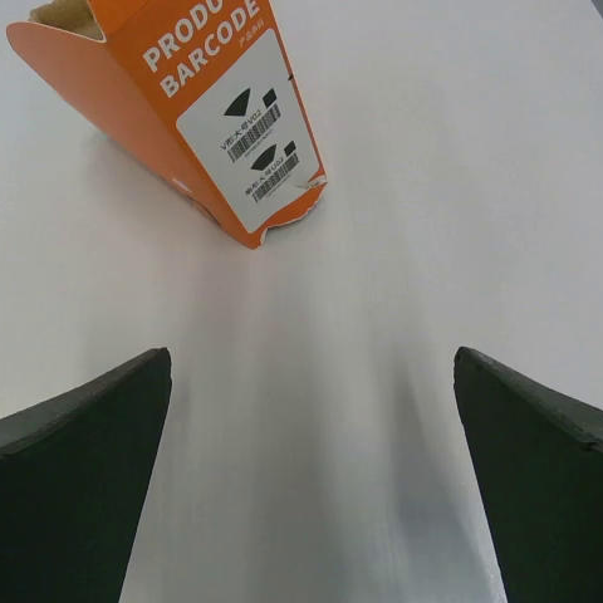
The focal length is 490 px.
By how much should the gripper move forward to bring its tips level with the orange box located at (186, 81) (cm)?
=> 6.6
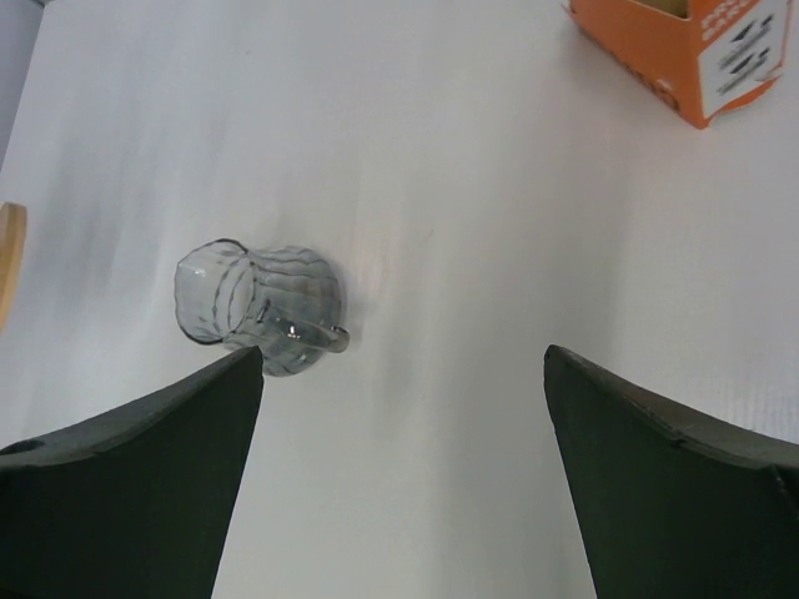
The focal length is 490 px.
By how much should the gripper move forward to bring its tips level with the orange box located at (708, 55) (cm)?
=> 16.1
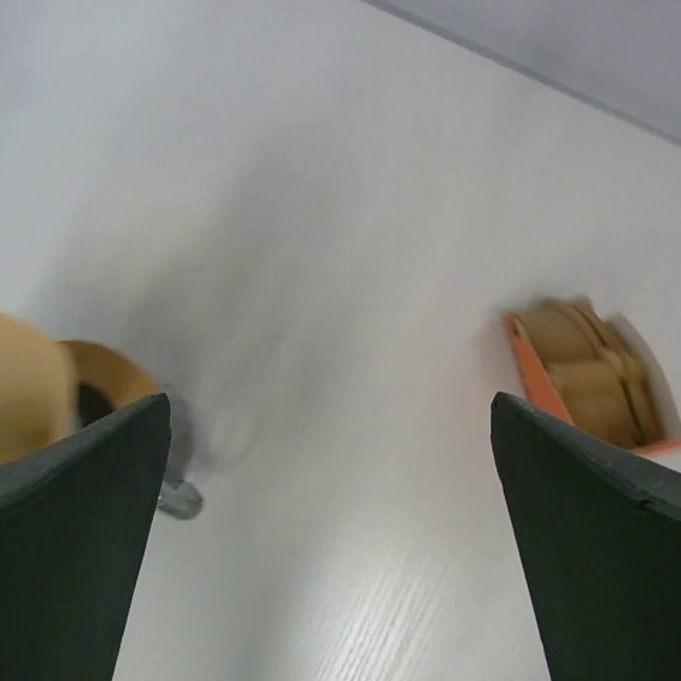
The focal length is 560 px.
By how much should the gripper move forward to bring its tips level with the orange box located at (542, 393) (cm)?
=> 13.5
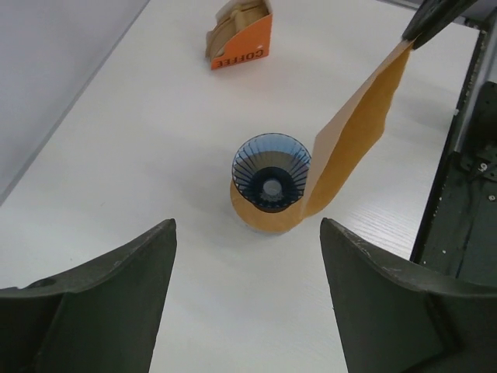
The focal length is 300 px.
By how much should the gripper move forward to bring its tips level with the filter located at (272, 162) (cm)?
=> 20.3
